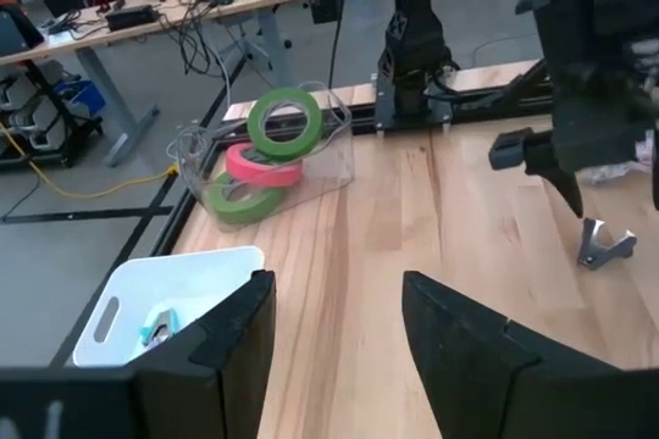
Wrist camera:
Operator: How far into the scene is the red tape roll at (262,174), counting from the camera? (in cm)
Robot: around 58.5 centimetres
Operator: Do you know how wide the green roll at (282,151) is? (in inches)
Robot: around 4.6 inches
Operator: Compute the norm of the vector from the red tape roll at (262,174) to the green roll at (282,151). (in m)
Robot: around 0.052 metres
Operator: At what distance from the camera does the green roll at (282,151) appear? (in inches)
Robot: around 23.8 inches
